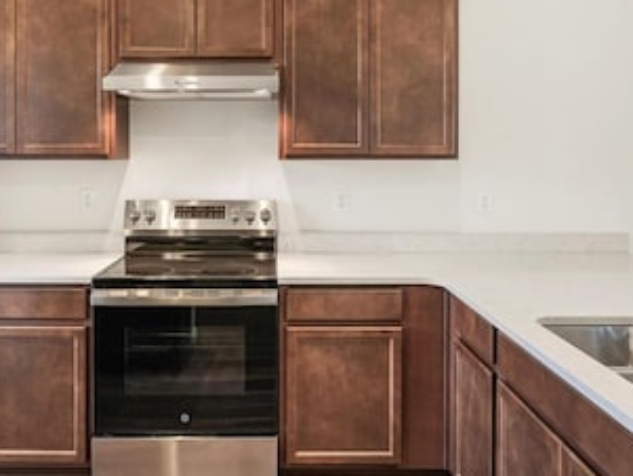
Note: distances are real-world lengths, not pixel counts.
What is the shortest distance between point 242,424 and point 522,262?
1.52 metres

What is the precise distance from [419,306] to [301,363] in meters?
0.55

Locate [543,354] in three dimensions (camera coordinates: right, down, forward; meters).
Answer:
(0.58, 0.29, 1.80)

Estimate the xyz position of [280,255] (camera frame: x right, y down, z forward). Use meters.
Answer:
(-0.19, 0.08, 3.36)

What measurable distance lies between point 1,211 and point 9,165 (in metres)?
0.24

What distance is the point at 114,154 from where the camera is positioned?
3.09m

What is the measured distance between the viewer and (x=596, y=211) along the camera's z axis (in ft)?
11.5

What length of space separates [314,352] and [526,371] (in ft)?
3.43

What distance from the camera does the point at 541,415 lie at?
195cm

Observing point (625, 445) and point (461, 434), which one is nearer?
point (625, 445)

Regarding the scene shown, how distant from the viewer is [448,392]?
114 inches

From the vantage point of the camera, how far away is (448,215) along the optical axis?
3.47 m

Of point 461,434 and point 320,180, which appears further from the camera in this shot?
point 320,180

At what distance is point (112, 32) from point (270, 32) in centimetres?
74

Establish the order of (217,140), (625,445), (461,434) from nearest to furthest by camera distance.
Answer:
1. (625,445)
2. (461,434)
3. (217,140)

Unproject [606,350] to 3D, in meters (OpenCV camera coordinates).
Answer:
(0.88, 0.33, 2.16)

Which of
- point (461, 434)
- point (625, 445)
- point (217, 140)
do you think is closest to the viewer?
point (625, 445)

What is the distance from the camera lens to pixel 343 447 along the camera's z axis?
9.58 feet

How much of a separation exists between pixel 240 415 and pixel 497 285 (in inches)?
46.0

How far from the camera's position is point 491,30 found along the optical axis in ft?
11.0

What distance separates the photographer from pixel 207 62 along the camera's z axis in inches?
119

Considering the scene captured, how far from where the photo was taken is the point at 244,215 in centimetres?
334

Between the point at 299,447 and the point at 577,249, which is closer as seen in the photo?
the point at 299,447
